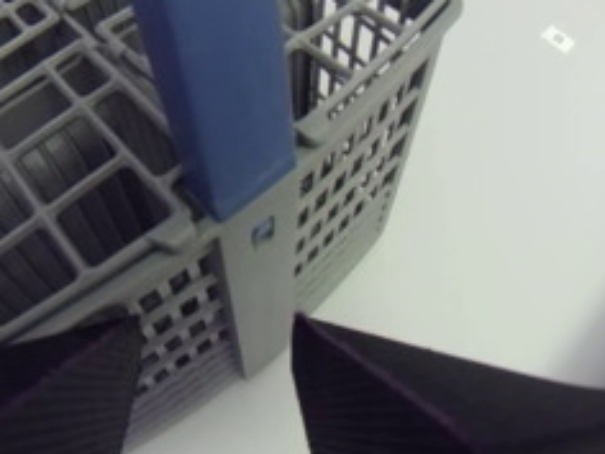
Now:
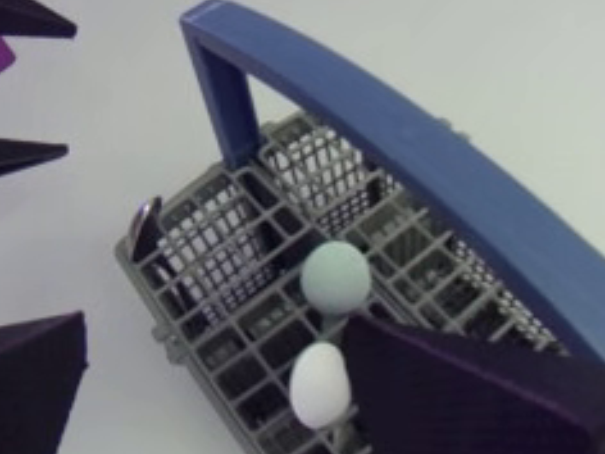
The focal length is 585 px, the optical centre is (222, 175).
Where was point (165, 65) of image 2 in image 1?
out of view
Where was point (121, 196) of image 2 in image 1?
out of view
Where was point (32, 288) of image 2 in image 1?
out of view
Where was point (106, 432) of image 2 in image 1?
out of view
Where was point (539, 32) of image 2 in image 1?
out of view
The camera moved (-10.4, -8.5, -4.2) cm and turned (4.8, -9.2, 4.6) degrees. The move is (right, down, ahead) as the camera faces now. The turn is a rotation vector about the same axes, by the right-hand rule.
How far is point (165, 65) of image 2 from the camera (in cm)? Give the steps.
In image 1: out of view, so can't triangulate
Estimated depth: about 52.5 cm
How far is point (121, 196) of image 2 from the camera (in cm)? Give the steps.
In image 1: out of view, so can't triangulate
Estimated depth: about 43.8 cm
